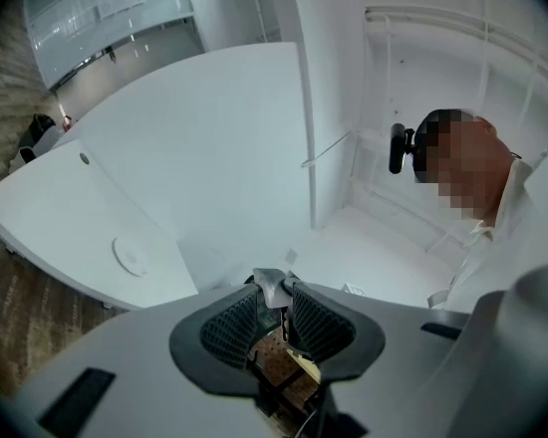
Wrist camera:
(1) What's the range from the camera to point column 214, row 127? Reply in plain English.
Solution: In camera coordinates, point column 214, row 127 has a depth of 734 millimetres.
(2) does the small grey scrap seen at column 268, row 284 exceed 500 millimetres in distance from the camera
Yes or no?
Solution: no
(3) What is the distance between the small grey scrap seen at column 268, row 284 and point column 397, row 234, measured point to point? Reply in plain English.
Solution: The distance separating the small grey scrap seen at column 268, row 284 and point column 397, row 234 is roughly 2872 millimetres.
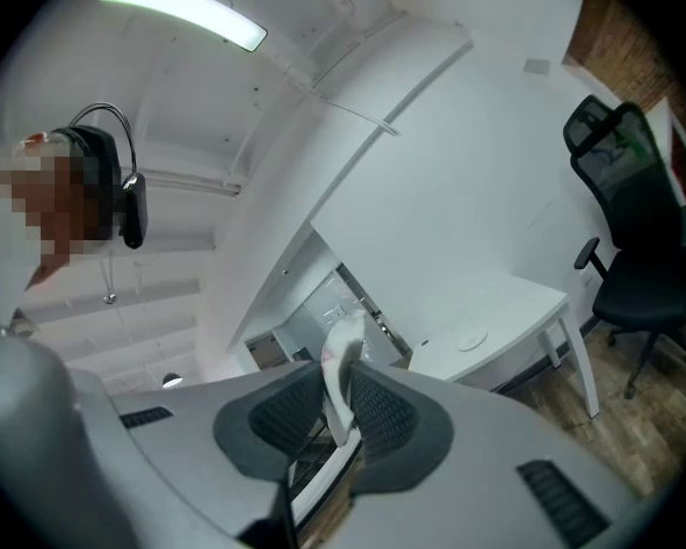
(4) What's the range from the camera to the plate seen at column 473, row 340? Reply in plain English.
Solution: In camera coordinates, the plate seen at column 473, row 340 has a depth of 674 millimetres.
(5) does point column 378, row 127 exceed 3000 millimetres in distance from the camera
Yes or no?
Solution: no
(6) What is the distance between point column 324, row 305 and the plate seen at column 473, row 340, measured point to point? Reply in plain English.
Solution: The distance separating point column 324, row 305 and the plate seen at column 473, row 340 is roughly 3666 millimetres.
